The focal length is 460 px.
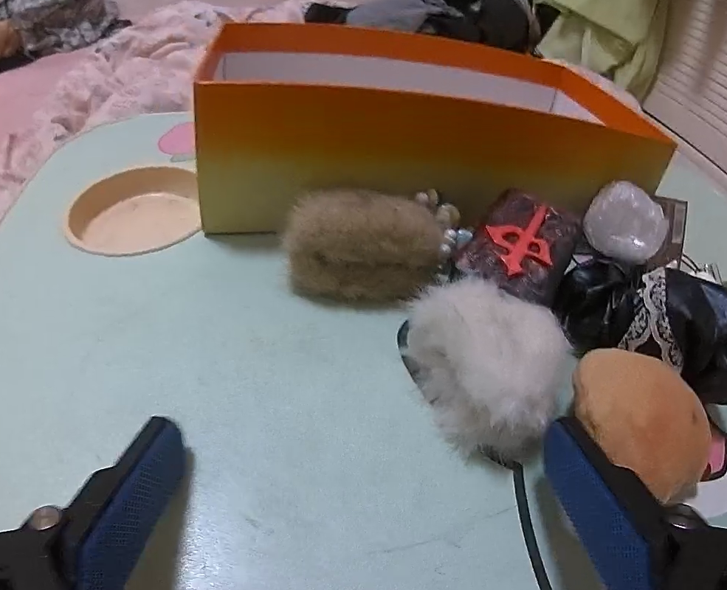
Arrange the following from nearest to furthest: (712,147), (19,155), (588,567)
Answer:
(588,567)
(19,155)
(712,147)

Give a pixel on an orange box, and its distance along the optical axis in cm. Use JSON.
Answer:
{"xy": [424, 137], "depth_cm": 17.2}

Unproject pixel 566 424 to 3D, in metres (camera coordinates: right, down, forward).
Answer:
(0.052, 0.033, 0.105)

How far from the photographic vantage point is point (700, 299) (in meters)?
0.136

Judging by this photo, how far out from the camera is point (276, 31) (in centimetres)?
23.7

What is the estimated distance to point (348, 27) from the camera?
24.6 centimetres

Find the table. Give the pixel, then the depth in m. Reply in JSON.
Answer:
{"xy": [83, 367], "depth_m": 0.135}

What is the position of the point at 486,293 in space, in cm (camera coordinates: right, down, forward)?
(3.9, -0.1, 14.3)

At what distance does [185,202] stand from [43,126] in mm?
499

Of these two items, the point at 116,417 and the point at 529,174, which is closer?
the point at 116,417

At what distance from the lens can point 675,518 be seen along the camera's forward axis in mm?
64

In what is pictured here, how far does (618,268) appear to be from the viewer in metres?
0.168

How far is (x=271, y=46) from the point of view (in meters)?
0.242

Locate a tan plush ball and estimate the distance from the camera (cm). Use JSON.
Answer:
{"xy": [641, 421], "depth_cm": 11.3}

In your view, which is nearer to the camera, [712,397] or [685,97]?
[712,397]

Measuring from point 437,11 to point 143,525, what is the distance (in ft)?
3.702

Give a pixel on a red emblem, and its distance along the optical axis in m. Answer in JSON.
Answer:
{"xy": [523, 249], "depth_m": 0.155}

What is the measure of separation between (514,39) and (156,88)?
929mm

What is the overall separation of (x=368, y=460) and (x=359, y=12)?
1.104m

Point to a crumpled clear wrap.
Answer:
[625,229]

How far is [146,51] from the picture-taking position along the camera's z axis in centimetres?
73.5

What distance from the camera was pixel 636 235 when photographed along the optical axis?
17.4 cm
